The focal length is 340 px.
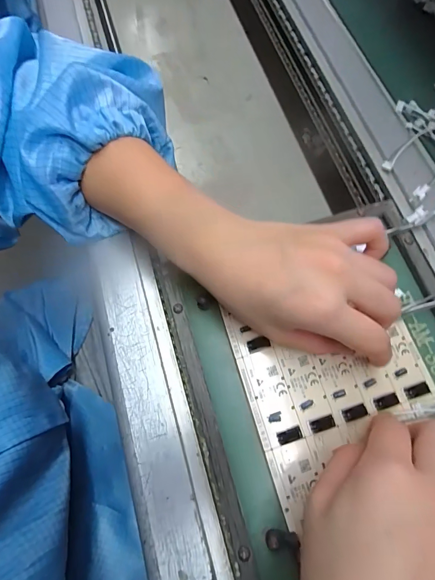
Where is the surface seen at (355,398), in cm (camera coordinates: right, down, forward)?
(9.9, 7.7, 23.3)

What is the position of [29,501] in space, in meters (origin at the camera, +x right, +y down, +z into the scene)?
(-0.138, 0.158, 0.265)

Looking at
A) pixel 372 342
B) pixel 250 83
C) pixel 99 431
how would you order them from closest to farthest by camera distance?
pixel 372 342 < pixel 99 431 < pixel 250 83

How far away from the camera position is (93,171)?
24.0cm

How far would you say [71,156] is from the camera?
0.754 feet

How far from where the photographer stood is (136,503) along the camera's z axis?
0.705 feet

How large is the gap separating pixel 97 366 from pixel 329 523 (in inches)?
15.05

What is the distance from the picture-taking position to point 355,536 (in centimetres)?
13.7

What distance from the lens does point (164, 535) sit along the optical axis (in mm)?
207

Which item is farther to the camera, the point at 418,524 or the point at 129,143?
the point at 129,143

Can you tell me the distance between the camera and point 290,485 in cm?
21.9

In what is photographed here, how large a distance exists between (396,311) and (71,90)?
0.791 ft

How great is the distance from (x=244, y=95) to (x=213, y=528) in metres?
0.50

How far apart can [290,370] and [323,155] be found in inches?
12.33

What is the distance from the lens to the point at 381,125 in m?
0.32

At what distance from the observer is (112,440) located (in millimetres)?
425

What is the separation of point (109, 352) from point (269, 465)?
0.14 m

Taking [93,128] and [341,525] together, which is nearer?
[341,525]

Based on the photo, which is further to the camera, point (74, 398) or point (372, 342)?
point (74, 398)

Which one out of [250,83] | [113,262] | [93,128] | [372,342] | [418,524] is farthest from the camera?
[250,83]

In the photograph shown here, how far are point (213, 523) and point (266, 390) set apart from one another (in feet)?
0.29

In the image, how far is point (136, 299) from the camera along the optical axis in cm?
26.2

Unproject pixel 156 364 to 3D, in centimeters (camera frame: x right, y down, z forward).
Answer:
(-4.1, 5.3, 24.5)
